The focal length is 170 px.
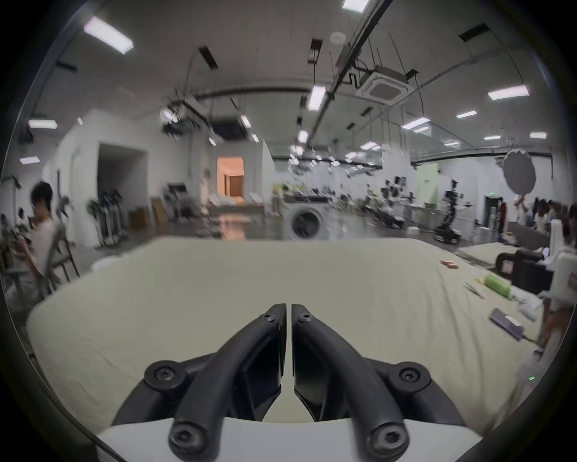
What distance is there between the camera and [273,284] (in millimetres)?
559

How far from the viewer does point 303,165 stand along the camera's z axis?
7.996 m

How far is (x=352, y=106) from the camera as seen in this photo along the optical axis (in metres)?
6.242

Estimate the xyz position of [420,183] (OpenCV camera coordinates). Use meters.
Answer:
(4.402, -1.598, 4.472)

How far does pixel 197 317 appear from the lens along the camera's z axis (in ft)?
1.193

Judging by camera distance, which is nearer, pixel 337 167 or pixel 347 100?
pixel 347 100

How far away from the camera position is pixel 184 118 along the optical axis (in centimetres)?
426.9

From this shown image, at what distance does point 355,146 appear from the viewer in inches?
312.05

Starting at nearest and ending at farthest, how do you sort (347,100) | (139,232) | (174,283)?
(174,283)
(139,232)
(347,100)

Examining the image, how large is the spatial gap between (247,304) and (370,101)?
8.662 m

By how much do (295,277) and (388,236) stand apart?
3.798 meters

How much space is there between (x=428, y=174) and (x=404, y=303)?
5796 millimetres

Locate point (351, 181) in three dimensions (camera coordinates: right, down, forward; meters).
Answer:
(3.146, -2.481, 7.959)

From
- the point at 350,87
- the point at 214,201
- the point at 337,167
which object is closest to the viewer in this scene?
the point at 214,201

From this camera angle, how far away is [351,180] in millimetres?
7954

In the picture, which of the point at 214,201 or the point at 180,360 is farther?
the point at 214,201

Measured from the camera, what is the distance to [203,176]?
6052 mm

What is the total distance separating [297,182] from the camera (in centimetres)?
811.0

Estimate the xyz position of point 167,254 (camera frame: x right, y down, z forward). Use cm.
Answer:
(-65.3, 12.2, 76.4)

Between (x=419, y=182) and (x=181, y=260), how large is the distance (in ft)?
21.257

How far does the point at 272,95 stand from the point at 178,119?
13.251ft

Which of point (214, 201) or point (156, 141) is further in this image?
point (156, 141)

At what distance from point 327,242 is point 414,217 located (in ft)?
20.013
